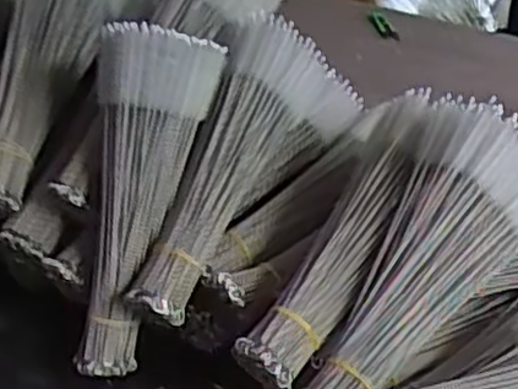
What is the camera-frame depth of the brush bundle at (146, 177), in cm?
59.8
